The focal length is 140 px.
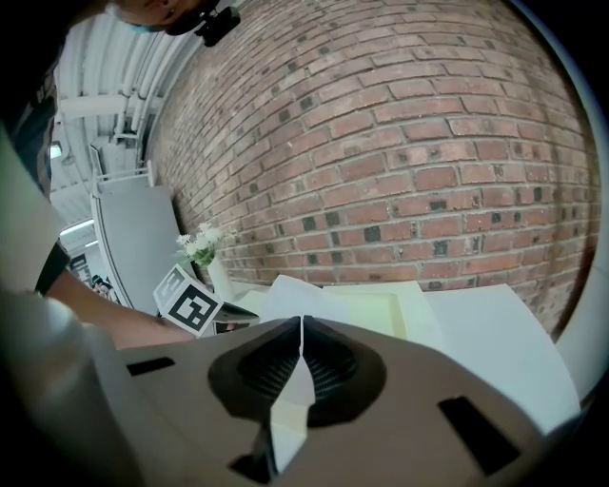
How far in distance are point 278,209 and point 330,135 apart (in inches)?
10.85

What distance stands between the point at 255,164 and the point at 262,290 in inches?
19.66

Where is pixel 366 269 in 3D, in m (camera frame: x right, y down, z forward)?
(0.184, 0.071, 0.397)

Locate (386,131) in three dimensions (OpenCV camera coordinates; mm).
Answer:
(198, -271, 261)

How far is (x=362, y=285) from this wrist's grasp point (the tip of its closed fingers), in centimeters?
28.6

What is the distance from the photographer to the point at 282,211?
0.47m

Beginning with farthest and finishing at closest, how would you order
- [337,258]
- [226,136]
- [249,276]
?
[249,276], [226,136], [337,258]

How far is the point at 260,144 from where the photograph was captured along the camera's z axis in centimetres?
42.0

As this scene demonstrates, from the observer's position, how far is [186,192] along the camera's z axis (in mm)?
751

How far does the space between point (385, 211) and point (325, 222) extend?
166 mm

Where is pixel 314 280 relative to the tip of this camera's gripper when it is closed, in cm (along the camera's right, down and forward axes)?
(4.5, 6.9, 39.1)

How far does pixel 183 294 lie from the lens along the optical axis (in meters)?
0.15

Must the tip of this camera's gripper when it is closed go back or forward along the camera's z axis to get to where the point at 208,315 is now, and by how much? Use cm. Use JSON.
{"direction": "forward", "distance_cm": 6.2}

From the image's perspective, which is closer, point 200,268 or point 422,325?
point 422,325

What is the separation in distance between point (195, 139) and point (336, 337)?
1012 mm

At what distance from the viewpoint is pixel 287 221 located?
472 mm

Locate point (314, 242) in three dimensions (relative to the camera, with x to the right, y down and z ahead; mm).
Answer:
(34, -11, 450)

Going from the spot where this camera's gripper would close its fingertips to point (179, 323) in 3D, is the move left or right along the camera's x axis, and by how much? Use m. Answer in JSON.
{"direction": "left", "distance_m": 0.153}

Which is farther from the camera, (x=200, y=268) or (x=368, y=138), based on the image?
(x=200, y=268)

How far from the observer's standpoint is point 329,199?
0.39 metres

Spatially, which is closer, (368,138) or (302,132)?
(368,138)

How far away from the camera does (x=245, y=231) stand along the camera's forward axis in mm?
585

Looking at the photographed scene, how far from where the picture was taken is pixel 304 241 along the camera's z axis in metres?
0.46

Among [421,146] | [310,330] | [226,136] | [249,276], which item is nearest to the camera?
[310,330]

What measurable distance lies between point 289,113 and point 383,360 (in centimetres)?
54.1

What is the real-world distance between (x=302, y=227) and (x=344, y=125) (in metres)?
0.32

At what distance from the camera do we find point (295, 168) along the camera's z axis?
15.68 inches
